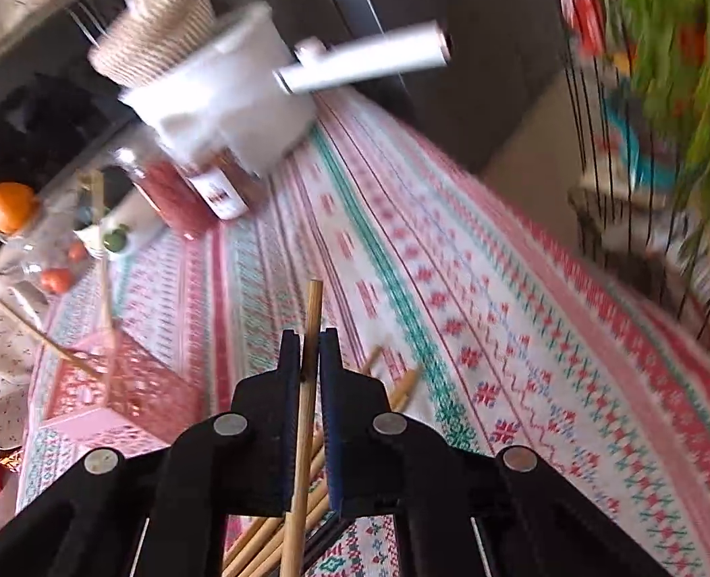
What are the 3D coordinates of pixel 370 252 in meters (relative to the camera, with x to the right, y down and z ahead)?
(0.014, -0.031, 0.359)

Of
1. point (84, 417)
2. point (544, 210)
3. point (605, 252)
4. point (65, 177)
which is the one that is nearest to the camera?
point (84, 417)

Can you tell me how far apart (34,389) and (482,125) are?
87.7 centimetres

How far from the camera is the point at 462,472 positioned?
7.1 centimetres

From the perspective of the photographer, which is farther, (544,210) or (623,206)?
(544,210)

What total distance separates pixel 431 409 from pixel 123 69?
0.47 meters

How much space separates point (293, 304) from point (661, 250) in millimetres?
309

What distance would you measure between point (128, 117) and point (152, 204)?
0.966 ft

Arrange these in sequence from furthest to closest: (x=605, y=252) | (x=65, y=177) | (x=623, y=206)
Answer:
(x=65, y=177)
(x=605, y=252)
(x=623, y=206)

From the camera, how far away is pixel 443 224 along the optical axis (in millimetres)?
345

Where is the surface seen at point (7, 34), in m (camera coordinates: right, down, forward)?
(-0.532, -0.381, 0.378)

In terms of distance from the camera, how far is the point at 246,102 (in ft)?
1.44

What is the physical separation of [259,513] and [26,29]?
74.0 cm

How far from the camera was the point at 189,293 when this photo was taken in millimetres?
423

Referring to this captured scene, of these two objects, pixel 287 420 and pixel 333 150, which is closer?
pixel 287 420

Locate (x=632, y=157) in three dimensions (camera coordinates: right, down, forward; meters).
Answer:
(0.214, -0.090, 0.253)

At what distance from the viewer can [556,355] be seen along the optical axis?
230 millimetres

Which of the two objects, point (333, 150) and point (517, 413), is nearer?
point (517, 413)

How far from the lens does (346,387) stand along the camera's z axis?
3.80 inches

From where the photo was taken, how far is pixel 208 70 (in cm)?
39.4

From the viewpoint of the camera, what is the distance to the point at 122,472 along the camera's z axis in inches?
2.54

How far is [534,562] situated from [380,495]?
1.24 inches

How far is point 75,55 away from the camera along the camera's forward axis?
0.48 meters
